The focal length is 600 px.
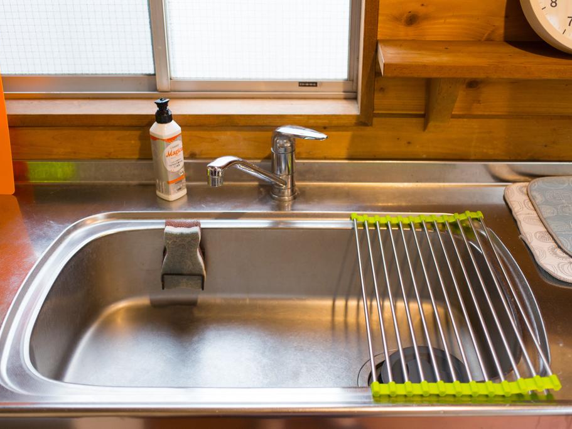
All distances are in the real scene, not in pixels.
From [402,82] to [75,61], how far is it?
2.48 feet

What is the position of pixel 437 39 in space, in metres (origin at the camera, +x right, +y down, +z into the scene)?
(0.32, -0.36, 1.25)

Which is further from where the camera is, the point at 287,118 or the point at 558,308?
the point at 287,118

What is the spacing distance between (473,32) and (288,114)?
419 mm

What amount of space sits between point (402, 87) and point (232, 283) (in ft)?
1.83

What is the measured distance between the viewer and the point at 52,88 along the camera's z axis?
143 cm

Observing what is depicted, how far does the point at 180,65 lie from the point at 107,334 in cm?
63

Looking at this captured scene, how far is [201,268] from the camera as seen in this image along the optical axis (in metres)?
1.23

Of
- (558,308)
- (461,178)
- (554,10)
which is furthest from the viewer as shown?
(461,178)

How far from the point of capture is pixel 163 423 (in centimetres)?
78

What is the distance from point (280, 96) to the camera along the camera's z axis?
142 cm

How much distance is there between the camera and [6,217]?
1247mm

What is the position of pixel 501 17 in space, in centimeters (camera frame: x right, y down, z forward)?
(44, -40, 123)

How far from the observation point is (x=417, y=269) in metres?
1.25

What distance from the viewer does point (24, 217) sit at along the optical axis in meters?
1.25

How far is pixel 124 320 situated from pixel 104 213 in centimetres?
23

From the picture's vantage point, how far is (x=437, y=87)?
4.03 feet

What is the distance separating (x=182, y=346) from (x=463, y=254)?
59cm

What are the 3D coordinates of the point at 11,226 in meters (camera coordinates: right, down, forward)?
(-0.56, 0.02, 1.22)

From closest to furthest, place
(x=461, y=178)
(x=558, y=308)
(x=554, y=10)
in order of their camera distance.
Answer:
(x=558, y=308) < (x=554, y=10) < (x=461, y=178)

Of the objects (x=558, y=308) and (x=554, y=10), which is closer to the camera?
(x=558, y=308)

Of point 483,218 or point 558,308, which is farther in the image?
point 483,218

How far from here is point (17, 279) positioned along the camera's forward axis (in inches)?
41.3
